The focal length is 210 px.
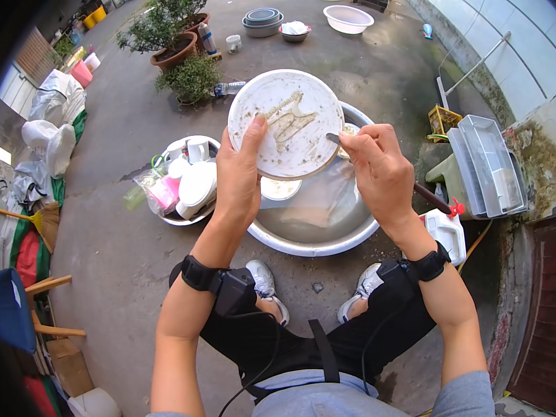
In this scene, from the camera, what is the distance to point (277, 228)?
0.74m

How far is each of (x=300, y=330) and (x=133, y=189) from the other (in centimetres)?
75.7

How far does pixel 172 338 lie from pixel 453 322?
398mm

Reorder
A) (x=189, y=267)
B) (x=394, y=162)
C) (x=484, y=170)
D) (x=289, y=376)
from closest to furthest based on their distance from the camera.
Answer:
(x=394, y=162) → (x=189, y=267) → (x=289, y=376) → (x=484, y=170)

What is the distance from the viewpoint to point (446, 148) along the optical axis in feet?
2.44

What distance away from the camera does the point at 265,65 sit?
95.3cm

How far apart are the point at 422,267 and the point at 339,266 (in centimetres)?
50.1

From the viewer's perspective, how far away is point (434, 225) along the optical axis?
49.0cm

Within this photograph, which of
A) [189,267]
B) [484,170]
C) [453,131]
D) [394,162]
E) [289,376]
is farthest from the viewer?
[453,131]

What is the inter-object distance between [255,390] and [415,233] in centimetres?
45.4

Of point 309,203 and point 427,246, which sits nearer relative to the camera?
point 427,246

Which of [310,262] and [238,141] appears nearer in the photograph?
[238,141]

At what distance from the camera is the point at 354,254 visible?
2.327 feet

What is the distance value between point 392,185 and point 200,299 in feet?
0.88

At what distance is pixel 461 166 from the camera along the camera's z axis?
0.45 metres

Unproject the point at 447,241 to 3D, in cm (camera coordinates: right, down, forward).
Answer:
(47.8, 9.2, 46.2)

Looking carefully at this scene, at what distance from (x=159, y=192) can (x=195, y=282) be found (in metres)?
0.53

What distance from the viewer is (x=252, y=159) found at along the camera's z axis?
0.23m

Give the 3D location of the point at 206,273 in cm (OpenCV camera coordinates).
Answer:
(-8.7, 7.7, 23.9)

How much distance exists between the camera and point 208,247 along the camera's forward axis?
0.24 meters

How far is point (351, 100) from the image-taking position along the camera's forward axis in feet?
2.89

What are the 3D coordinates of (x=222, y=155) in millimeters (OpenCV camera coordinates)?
(-67, -63, 247)
